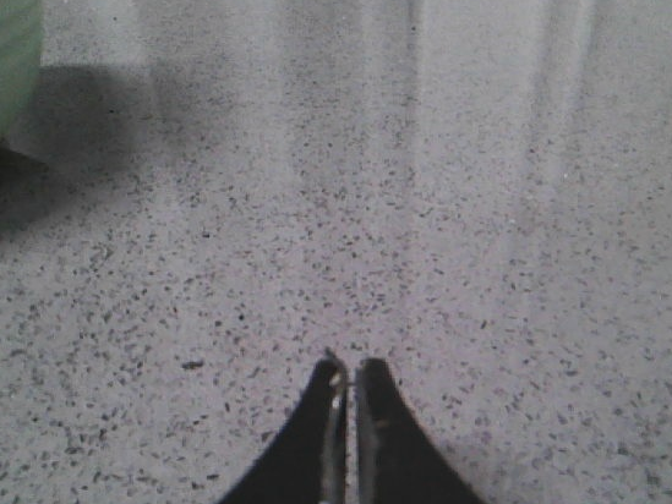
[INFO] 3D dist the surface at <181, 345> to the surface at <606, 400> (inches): 4.8
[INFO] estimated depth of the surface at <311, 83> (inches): 13.6
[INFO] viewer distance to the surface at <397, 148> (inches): 11.0
